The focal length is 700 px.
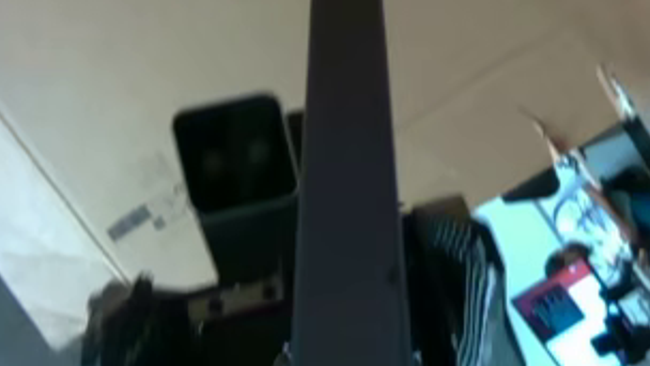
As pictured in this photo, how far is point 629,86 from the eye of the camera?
78.3cm

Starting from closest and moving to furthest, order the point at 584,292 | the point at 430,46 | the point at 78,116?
the point at 430,46
the point at 78,116
the point at 584,292

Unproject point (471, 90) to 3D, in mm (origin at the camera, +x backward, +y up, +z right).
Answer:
(-910, 123, 196)

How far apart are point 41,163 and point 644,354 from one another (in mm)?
3033

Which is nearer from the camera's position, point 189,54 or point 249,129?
point 249,129

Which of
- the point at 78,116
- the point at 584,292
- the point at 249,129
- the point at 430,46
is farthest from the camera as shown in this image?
the point at 584,292

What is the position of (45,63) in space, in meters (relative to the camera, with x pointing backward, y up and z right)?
(-0.949, 0.163, -0.374)

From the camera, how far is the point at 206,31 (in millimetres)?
921

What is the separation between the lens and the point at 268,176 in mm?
264

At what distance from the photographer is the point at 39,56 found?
0.947 metres

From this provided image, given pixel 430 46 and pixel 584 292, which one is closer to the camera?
pixel 430 46

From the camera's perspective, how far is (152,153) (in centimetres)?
98.0

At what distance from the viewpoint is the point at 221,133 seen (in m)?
0.260

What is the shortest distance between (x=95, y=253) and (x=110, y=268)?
0.099ft

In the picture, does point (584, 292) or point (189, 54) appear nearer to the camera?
point (189, 54)

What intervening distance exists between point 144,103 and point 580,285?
330.6cm

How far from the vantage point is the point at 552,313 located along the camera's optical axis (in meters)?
3.766

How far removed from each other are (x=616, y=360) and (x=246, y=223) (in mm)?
3646

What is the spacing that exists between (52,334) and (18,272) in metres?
0.105

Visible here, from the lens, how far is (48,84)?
3.143 ft

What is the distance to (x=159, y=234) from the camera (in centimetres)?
101.7

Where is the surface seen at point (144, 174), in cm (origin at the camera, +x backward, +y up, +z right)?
(-99.0, 1.4, -25.1)

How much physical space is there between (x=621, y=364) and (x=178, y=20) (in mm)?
3199
